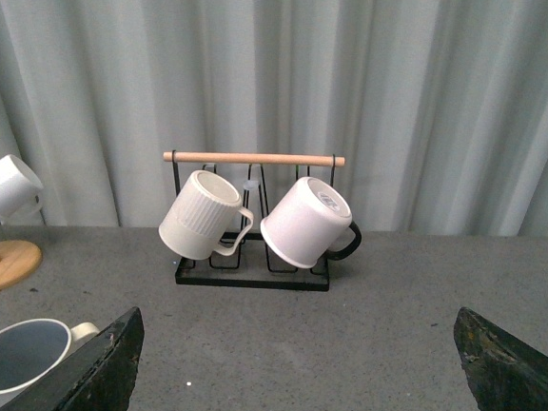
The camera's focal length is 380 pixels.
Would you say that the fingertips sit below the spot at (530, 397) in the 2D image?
No.
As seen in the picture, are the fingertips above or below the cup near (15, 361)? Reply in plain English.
In the picture, the fingertips are above the cup near (15, 361).
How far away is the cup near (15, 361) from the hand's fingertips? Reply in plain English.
14.3 inches in a straight line.
